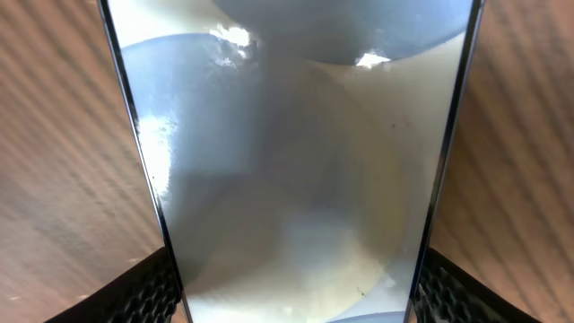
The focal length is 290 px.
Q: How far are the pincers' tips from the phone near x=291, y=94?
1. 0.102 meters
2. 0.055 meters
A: 2.
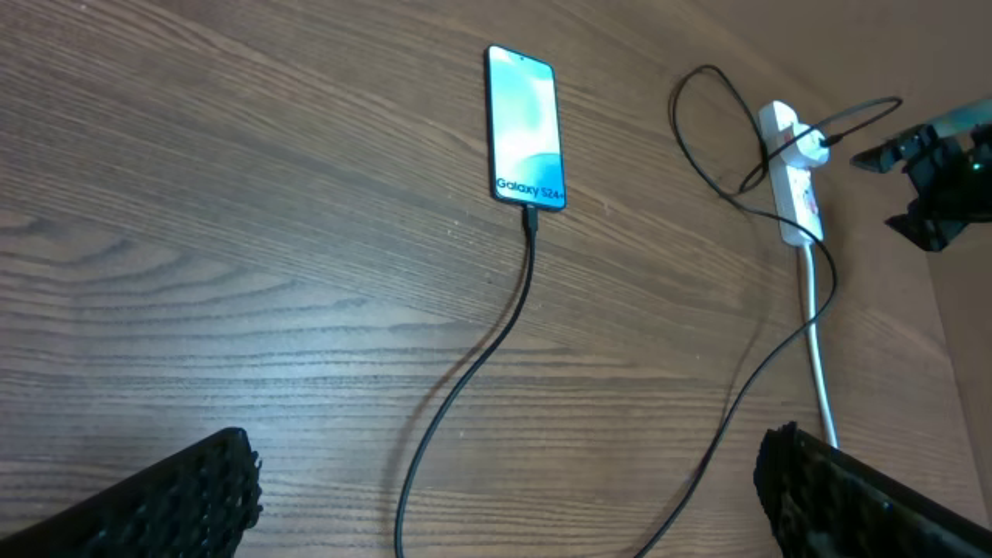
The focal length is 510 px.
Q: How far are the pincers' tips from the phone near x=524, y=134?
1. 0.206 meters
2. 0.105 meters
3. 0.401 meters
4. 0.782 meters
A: 3.
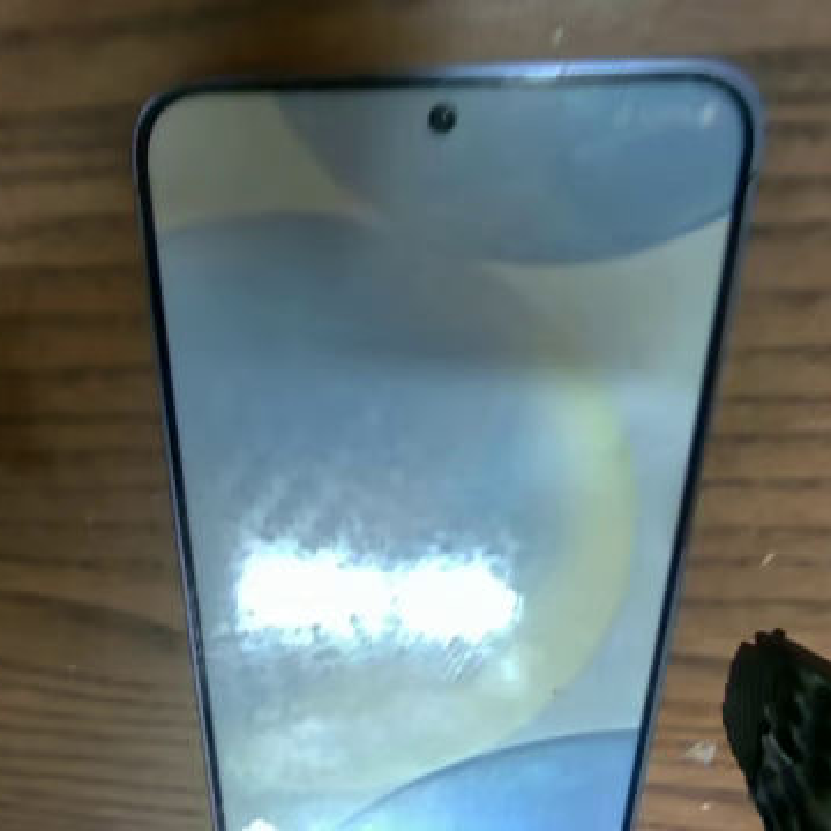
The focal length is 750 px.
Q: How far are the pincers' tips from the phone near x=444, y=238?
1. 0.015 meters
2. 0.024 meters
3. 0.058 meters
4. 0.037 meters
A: 3.
